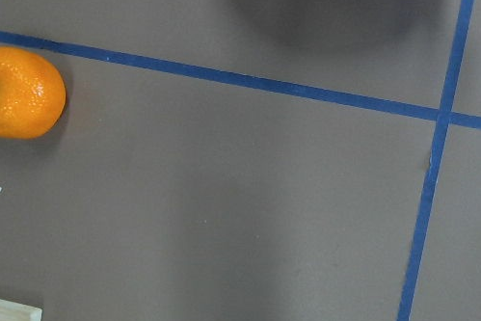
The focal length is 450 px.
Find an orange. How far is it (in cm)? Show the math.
Position in the image: (13, 93)
Edge pixels: (17, 47), (17, 138)
Size in the image = 138 − 47 = 91 px
Physical size ≈ 7.2 cm
Depth = focal length × physical size ÷ size in the image = 450 × 7.2 ÷ 91 = 35.6 cm
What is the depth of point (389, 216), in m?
0.371
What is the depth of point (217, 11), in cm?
37.7
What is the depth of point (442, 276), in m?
0.370
